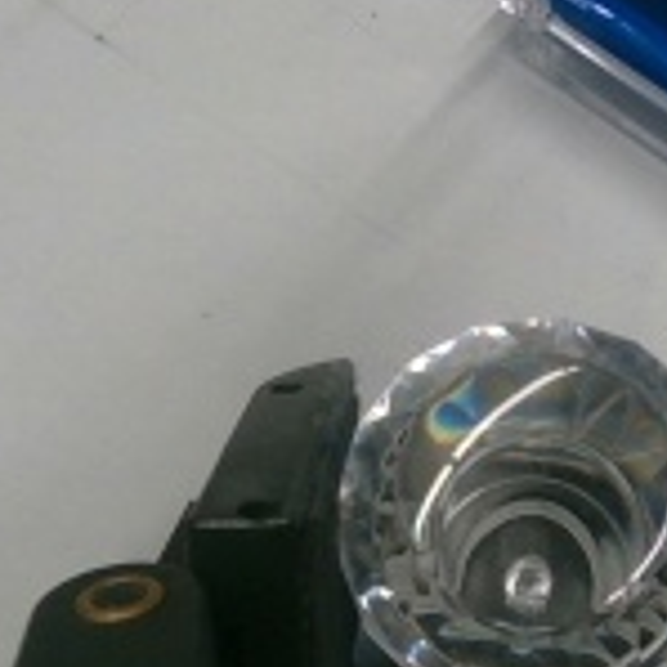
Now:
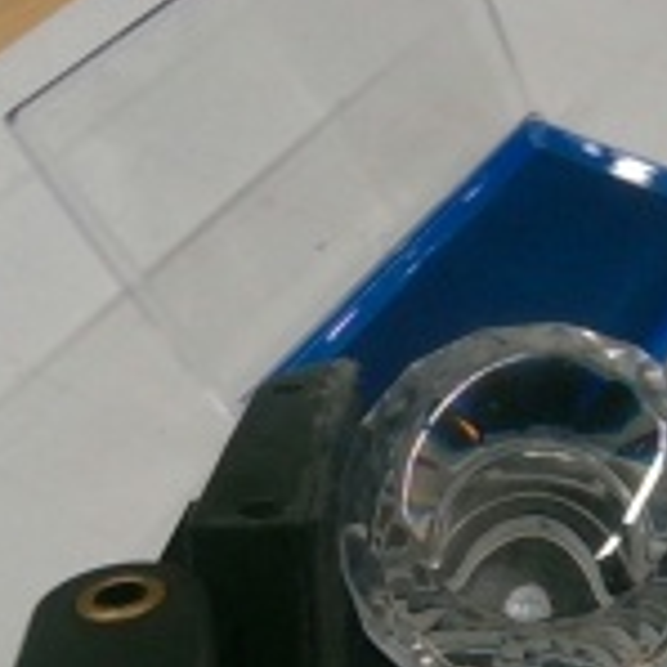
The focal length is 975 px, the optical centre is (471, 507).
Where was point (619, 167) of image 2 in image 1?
out of view
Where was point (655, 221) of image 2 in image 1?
out of view
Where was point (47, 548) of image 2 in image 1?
[218, 195]
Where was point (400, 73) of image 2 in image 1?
out of view
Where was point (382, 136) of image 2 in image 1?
out of view
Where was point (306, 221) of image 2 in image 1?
out of view
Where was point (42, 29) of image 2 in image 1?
out of view
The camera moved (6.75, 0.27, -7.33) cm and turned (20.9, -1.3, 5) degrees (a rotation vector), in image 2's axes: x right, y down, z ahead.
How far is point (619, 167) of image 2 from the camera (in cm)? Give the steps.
Same point in image 1: out of view, so can't triangulate
Estimated depth ≈ 28.6 cm
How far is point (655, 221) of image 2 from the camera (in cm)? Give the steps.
Same point in image 1: out of view, so can't triangulate
Estimated depth ≈ 27.4 cm
